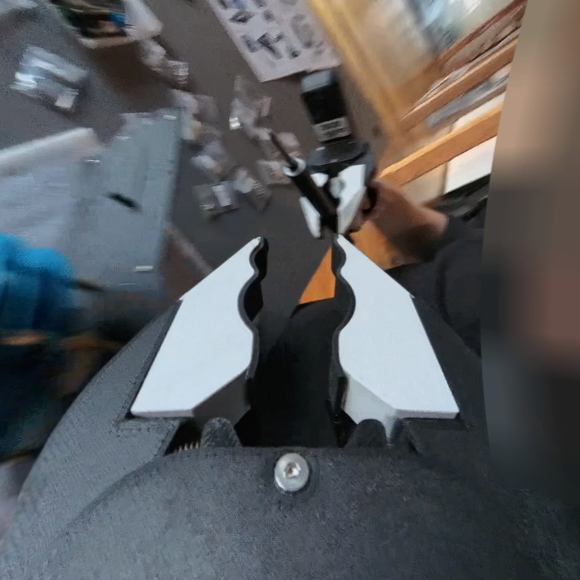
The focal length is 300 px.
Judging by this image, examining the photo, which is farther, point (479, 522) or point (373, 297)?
point (373, 297)

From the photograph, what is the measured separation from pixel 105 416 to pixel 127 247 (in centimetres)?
17.1

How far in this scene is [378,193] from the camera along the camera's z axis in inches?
14.85

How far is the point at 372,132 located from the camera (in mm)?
812

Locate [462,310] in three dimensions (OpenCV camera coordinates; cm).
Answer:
(16.3, 1.7, 27.4)

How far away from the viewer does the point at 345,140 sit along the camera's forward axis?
36.1cm

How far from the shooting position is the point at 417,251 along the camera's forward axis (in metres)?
0.435

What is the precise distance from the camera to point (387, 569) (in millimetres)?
43

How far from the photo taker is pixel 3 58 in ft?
0.878

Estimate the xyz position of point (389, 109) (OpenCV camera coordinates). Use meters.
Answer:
(1.485, -2.687, 4.097)

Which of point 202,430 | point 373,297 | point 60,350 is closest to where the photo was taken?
point 202,430

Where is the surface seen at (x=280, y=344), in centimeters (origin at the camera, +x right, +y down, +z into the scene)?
(-1.1, 6.6, 39.1)

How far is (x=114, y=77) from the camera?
1.101ft

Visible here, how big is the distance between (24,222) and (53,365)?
18.0 centimetres

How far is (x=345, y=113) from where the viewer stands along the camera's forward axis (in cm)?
32.5

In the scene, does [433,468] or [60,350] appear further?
[60,350]

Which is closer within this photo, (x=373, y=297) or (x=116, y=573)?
(x=116, y=573)

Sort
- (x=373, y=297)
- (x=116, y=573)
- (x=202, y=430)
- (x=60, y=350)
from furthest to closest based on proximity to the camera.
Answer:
(x=60, y=350) → (x=373, y=297) → (x=202, y=430) → (x=116, y=573)

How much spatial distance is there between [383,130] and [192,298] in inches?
38.89

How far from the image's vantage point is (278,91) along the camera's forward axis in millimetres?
551

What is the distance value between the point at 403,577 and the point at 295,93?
2.339 feet

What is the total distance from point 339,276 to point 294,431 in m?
0.240

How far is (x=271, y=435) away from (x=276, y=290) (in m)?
0.185
